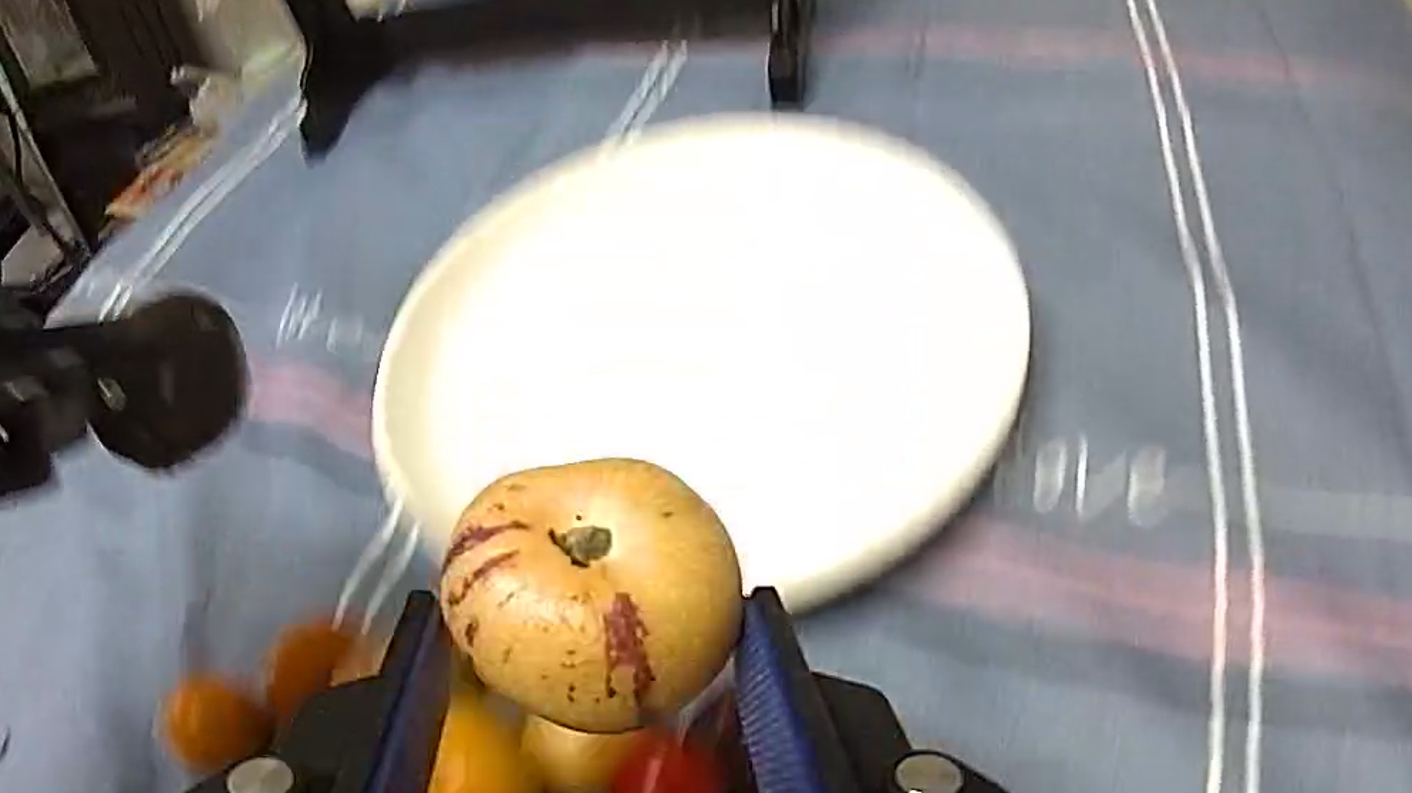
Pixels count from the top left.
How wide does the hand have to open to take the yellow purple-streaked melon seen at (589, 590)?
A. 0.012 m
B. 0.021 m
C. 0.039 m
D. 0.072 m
C
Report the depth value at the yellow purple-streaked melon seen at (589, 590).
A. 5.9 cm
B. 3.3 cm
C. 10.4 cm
C
